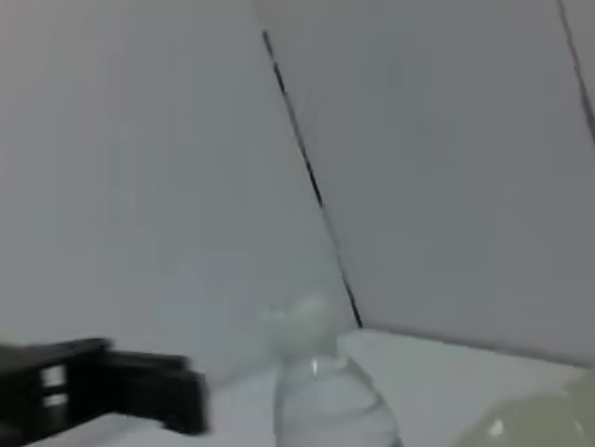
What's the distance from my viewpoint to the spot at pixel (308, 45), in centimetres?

93.4 cm from the camera.

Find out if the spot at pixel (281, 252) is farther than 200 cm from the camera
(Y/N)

N

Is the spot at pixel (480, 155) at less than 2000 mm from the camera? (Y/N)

Y

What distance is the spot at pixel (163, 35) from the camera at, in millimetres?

About 958 mm.

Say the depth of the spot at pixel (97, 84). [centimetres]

Maybe 93.2 cm.

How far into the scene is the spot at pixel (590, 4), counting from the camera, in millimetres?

620 mm, roughly.

